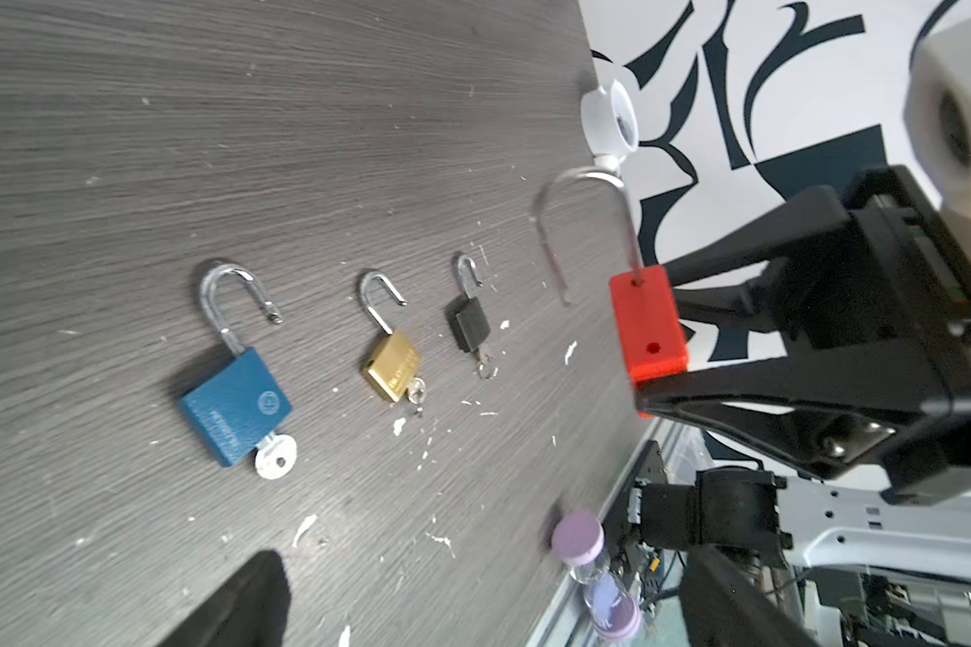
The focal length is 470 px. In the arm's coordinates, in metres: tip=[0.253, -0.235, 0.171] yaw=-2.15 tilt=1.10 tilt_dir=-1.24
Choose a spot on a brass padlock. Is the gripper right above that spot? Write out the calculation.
Brass padlock: pixel (391, 367)
Spot straight below the gripper: (178, 530)
Gap right in the picture ≈ 0.097 m
Gap up in the picture ≈ 0.077 m
Picture right, in the arm's axes = (cos(yaw), sin(yaw)) = (cos(-2.15), sin(-2.15)) = (-0.547, -0.837)
Picture up, in the arm's axes = (-sin(yaw), cos(yaw)) = (0.837, -0.547)
Move = gap right × picture right + gap up × picture up = 0.097 × (-0.547, -0.837) + 0.077 × (0.837, -0.547) = (0.011, -0.123) m
Target = tip + move = (0.253, -0.235) + (0.011, -0.123) = (0.264, -0.358) m
Distance to move = √(0.011² + (-0.123)²) = 0.123 m
Lined up (within 0.02 m)? 0.123 ≥ 0.02, so no
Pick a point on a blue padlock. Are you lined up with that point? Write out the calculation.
Blue padlock: pixel (234, 408)
Spot straight below the gripper: (178, 530)
Gap right in the picture ≈ 0.008 m
Gap up in the picture ≈ 0.046 m
Picture right, in the arm's axes = (cos(yaw), sin(yaw)) = (cos(-2.15), sin(-2.15)) = (-0.547, -0.837)
Picture up, in the arm's axes = (-sin(yaw), cos(yaw)) = (0.837, -0.547)
Move = gap right × picture right + gap up × picture up = 0.008 × (-0.547, -0.837) + 0.046 × (0.837, -0.547) = (0.034, -0.032) m
Target = tip + move = (0.253, -0.235) + (0.034, -0.032) = (0.287, -0.267) m
Distance to move = √(0.034² + (-0.032)²) = 0.047 m
Lined up (within 0.02 m)? 0.047 ≥ 0.02, so no
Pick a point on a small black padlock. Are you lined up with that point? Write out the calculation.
Small black padlock: pixel (470, 326)
Spot straight below the gripper: (178, 530)
Gap right in the picture ≈ 0.168 m
Gap up in the picture ≈ 0.116 m
Picture right, in the arm's axes = (cos(yaw), sin(yaw)) = (cos(-2.15), sin(-2.15)) = (-0.547, -0.837)
Picture up, in the arm's axes = (-sin(yaw), cos(yaw)) = (0.837, -0.547)
Move = gap right × picture right + gap up × picture up = 0.168 × (-0.547, -0.837) + 0.116 × (0.837, -0.547) = (0.005, -0.204) m
Target = tip + move = (0.253, -0.235) + (0.005, -0.204) = (0.258, -0.439) m
Distance to move = √(0.005² + (-0.204)²) = 0.204 m
Lined up (within 0.02 m)? 0.204 ≥ 0.02, so no
